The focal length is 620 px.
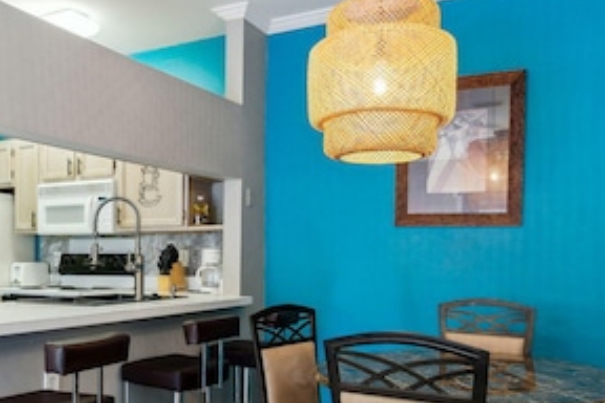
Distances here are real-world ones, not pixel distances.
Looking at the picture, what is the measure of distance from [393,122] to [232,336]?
4.83 feet

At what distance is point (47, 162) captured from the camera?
5056mm

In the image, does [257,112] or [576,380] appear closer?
[576,380]

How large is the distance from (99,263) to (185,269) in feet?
2.47

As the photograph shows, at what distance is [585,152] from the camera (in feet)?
12.1

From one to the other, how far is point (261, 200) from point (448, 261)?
4.50ft

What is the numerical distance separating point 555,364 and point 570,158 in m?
1.43

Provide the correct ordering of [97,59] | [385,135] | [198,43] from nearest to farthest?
[385,135], [97,59], [198,43]

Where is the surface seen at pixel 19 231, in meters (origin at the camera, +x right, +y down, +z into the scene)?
(-2.50, 0.27, 5.27)

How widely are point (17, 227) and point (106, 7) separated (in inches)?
84.8

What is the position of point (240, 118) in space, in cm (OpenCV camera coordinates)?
(-44, -55, 428)

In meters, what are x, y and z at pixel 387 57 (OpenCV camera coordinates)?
(0.28, -0.49, 2.25)

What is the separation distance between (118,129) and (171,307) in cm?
97

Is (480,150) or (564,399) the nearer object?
(564,399)

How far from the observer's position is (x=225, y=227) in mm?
4299

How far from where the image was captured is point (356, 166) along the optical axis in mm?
4190

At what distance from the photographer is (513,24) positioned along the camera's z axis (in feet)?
12.8

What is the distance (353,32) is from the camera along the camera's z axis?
7.55 ft

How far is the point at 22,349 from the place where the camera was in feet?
7.87

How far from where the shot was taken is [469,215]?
387 cm

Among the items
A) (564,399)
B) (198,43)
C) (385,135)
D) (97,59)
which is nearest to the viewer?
(564,399)

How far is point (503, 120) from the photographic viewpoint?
386 centimetres

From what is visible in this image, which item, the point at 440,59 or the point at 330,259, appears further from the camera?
the point at 330,259
